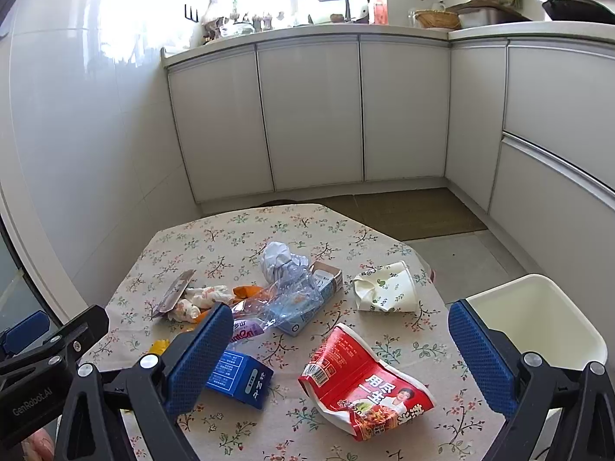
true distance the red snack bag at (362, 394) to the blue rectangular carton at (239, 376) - 133 millimetres
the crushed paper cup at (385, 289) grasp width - 83 millimetres
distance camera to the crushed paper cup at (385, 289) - 365 millimetres
